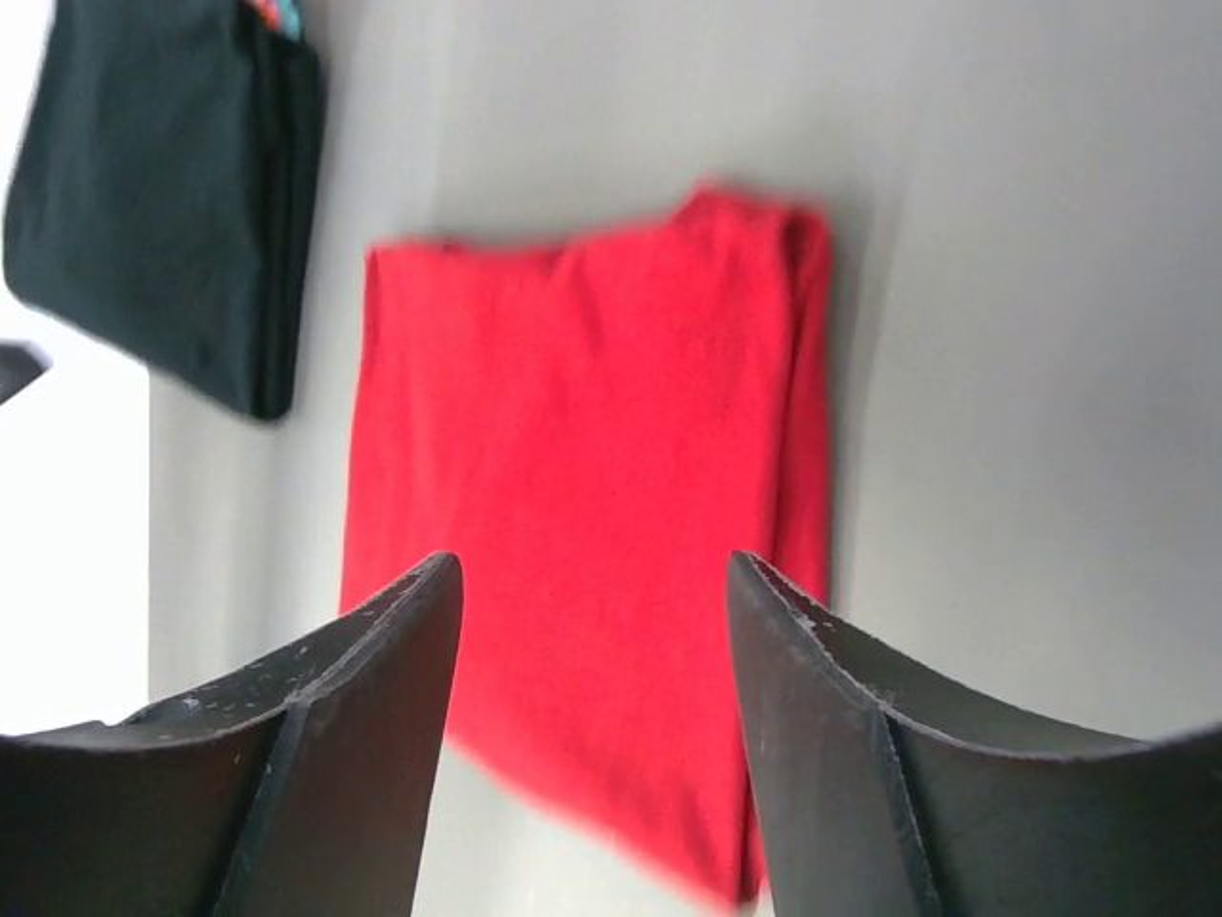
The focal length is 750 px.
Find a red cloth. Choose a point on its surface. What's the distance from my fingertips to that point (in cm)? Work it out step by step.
Where the fingertips would meet: at (592, 566), depth ≈ 14.9 cm
Red cloth: at (592, 415), depth ≈ 25.7 cm
Ahead = object depth - fingertip depth = 25.7 - 14.9 = 10.8 cm
Right of the fingertips ≈ -0.2 cm
Down from the fingertips ≈ -3.7 cm
Straight-line distance = √(ahead² + right² + down²) = √(10.8² + (-0.2)² + (-3.7)²) = 11.4 cm
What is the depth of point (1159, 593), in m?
0.16
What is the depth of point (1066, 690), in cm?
17.8
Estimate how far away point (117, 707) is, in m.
0.79
